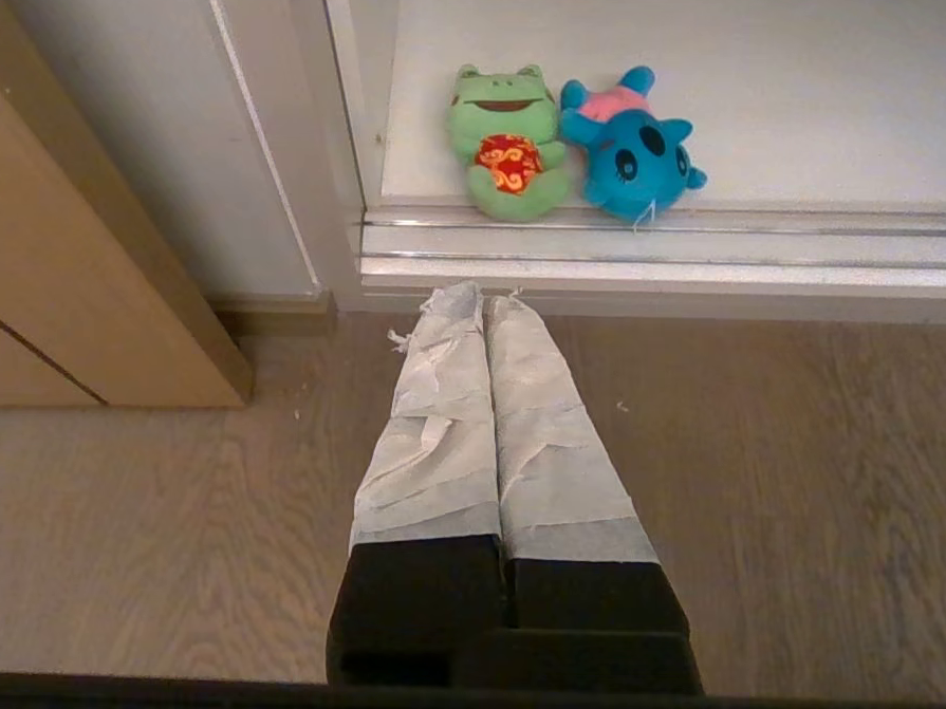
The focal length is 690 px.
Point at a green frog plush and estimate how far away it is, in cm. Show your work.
Location: (502, 108)
Endpoints: (494, 74), (522, 220)
Size in the image = sqrt((522 - 494)**2 + (220 - 74)**2) = 149 px
Real size ~ 16.4 cm
Depth = focal length * real size / size in the image = 690 * 16.4 / 149 = 75.9 cm
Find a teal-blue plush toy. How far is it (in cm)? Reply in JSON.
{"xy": [644, 171], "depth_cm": 68.6}
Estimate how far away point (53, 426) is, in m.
0.782
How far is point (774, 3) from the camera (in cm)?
89.4
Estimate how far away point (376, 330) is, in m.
0.806
